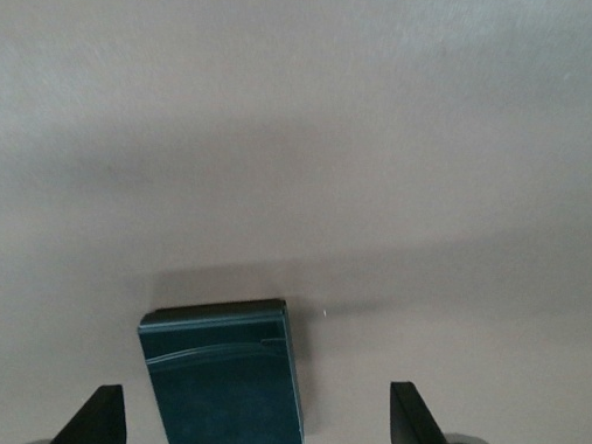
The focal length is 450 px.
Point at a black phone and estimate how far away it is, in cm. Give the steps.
Pixel: (223, 381)
Edge pixels: (154, 391), (294, 373)
Span in the image = √((294 − 154)² + (391 − 373)²) = 141 px
Actual span ≈ 7.0 cm
Distance = focal length × actual span / span in the image = 450 × 7.0 / 141 = 22.3 cm
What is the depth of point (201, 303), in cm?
22.5
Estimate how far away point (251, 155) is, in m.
0.201
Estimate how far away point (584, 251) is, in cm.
20.6
